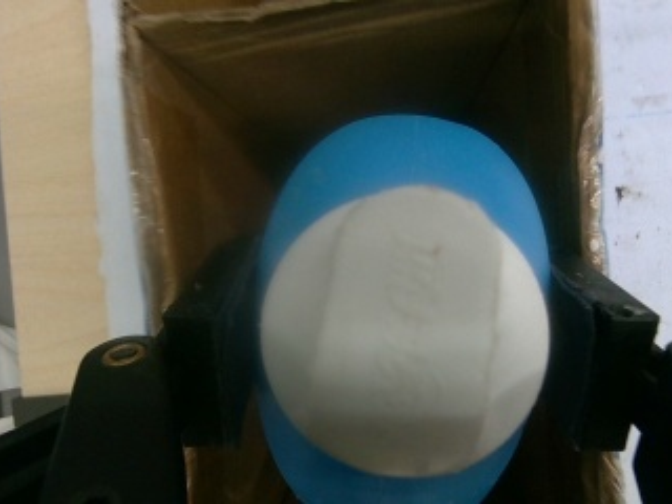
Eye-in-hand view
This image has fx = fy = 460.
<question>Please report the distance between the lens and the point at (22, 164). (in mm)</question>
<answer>310</answer>
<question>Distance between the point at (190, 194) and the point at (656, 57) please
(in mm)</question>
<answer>252</answer>
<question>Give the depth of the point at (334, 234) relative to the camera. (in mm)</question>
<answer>71</answer>
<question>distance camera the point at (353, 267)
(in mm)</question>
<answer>69</answer>
